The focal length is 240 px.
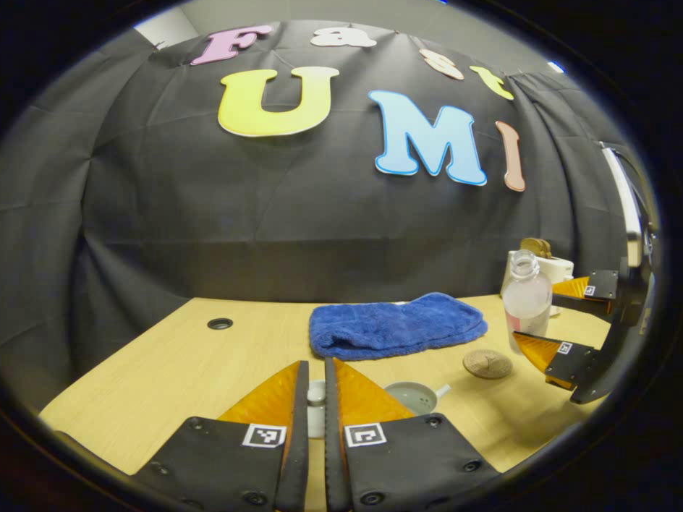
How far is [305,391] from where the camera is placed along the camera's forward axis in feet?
0.31

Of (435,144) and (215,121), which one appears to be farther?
(435,144)

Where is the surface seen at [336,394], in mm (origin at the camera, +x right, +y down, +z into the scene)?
(0, 75, 93)

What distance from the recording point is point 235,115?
46.4cm

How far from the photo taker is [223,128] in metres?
0.47

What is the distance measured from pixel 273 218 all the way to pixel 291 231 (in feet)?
0.19

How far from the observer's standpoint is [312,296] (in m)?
0.62

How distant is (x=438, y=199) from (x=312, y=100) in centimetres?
47.4

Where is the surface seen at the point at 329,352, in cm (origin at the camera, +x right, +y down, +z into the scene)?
(-1.6, 18.1, 35.2)

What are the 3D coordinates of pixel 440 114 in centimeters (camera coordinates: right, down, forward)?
(33.8, -51.9, 57.0)

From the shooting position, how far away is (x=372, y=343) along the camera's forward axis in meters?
0.37

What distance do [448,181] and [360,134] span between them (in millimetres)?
298

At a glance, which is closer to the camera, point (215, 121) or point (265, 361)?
point (265, 361)

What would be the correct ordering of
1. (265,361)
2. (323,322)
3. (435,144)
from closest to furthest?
(265,361), (323,322), (435,144)

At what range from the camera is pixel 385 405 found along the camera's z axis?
8.3 cm

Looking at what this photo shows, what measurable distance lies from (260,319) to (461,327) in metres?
0.45

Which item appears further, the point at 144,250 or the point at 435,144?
the point at 435,144

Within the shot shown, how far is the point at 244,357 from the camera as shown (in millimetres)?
330

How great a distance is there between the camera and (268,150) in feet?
1.71

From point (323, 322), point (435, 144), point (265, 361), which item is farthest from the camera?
point (435, 144)

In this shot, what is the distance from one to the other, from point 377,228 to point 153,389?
0.61 metres

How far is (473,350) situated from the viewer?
36.2cm

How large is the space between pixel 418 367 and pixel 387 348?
69mm
